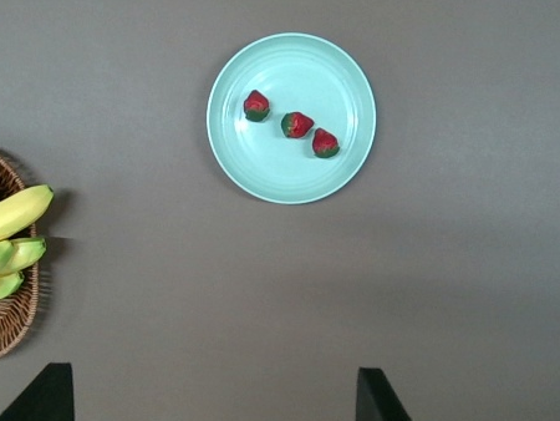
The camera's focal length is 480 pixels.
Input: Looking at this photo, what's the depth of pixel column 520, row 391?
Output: It's roughly 65.0 centimetres from the lens.
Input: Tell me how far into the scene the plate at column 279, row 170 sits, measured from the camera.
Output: Approximately 59.3 centimetres.
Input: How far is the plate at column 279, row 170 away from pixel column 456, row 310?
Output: The distance is about 29.0 centimetres.
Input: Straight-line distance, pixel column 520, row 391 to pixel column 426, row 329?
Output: 15.4 centimetres or so.
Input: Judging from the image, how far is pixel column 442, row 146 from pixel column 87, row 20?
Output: About 45.8 centimetres, straight-line.
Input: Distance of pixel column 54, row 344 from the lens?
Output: About 60.1 centimetres.
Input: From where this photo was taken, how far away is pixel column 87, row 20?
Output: Estimated at 56.3 centimetres.
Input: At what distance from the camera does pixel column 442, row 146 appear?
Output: The camera is 60.9 centimetres from pixel column 442, row 146.
